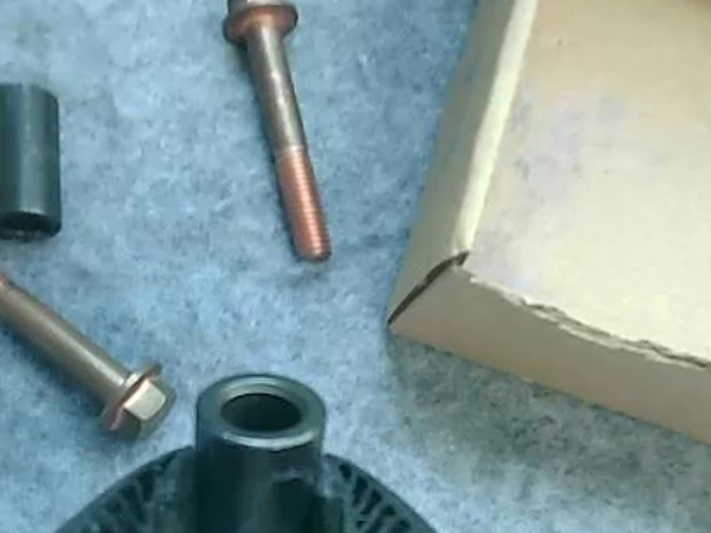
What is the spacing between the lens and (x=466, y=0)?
0.804ft

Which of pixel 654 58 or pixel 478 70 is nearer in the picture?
pixel 478 70

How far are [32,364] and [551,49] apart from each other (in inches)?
6.74

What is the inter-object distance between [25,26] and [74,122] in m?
0.031

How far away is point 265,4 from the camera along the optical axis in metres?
0.210

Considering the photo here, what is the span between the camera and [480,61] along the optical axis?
198 mm

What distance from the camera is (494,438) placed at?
0.199 metres

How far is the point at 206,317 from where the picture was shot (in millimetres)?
193

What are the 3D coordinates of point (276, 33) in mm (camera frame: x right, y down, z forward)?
(-21, -62, 213)

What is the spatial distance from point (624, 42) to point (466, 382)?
11.9 centimetres

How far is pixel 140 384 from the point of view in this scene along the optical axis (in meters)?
0.171

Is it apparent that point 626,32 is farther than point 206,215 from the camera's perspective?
Yes

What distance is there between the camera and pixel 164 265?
195mm

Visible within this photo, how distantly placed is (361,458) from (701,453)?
91 mm

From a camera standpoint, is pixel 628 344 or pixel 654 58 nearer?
pixel 628 344

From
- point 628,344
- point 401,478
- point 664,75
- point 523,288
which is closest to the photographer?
point 628,344

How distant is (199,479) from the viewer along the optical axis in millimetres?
108

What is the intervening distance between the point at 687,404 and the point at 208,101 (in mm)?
142

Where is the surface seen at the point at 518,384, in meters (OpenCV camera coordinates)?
(0.042, 0.031, 0.206)

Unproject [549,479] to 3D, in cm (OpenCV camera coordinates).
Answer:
(4.9, 5.4, 19.9)

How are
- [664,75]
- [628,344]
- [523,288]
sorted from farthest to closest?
[664,75] → [523,288] → [628,344]

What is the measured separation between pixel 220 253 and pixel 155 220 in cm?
1.8

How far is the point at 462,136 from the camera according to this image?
183 mm
